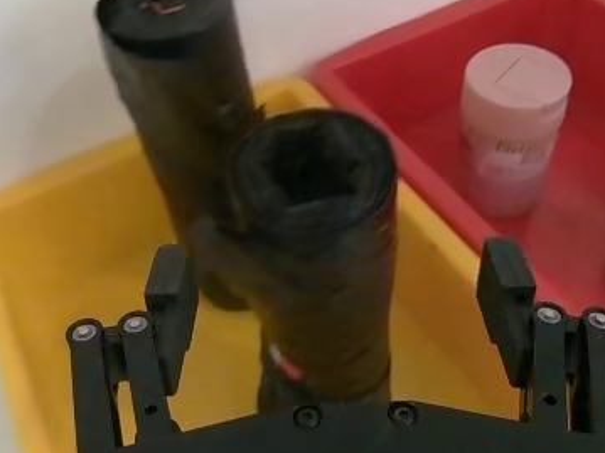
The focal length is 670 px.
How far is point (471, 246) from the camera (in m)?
0.272
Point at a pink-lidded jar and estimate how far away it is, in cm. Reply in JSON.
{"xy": [516, 85], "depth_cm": 31.7}
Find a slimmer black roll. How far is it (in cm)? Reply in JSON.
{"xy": [169, 22], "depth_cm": 22.0}
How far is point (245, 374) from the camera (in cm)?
30.4
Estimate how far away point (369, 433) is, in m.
0.123
